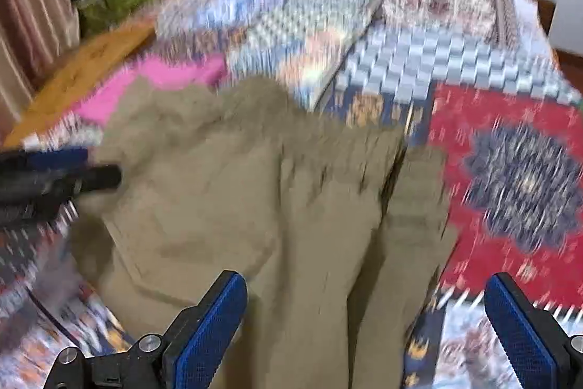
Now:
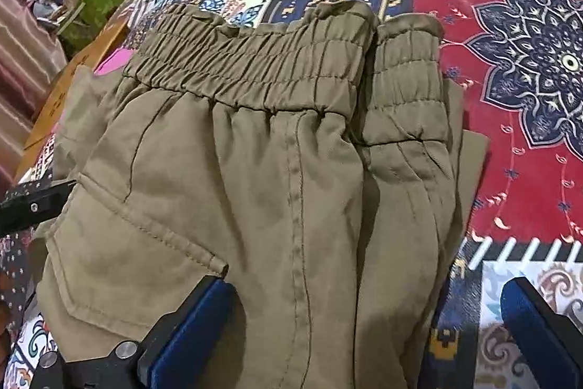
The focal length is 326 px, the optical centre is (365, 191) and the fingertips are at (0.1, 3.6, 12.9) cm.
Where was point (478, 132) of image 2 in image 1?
[456, 221]
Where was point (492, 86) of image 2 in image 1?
[471, 192]
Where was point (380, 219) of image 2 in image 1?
[389, 266]
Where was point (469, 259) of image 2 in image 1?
[439, 298]
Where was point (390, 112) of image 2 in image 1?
[406, 203]
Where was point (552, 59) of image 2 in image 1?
[516, 179]
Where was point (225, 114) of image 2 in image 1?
[291, 169]
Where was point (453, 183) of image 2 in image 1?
[436, 251]
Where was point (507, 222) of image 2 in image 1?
[466, 280]
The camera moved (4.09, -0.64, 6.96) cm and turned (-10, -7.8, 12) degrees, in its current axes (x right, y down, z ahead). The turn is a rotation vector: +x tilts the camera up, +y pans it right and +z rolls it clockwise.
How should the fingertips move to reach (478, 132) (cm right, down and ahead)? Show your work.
In image 1: (456, 221)
Lens distortion: small
Without the rotation = (456, 221) rotated by (10, 7.8, -12) degrees = (505, 139)
Disparity in x = 505 - 478 = 27 px
Pixels from centre = 505 - 365 = 140 px
Depth = (focal length × move right - pixels from centre × move ahead) / disparity = (326 × 4.09 - 140 × 6.96) / 27 = (1333.34 - 974.4) / 27 = 358.94 / 27 = 13.3 cm
Right of the camera ≈ 4.8 cm
Down from the camera ≈ -2.5 cm
Offset = (right, down, depth) - fingertips = (4.8, -2.5, 13.3) - (0.1, 3.6, 12.9) = (4.7, -6.1, 0.4) cm
Between the fingers? no
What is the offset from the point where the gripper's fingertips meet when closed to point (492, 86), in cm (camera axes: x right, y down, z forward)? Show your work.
In image 1: (471, 192)
Lens distortion: too large to triangulate
Estimated depth ≈ 14.0 cm
Right of the camera ≈ 6.0 cm
Down from the camera ≈ -5.0 cm
Offset = (right, down, depth) - fingertips = (6.0, -5.0, 14.0) - (0.1, 3.6, 12.9) = (5.9, -8.6, 1.1) cm
Between the fingers? no
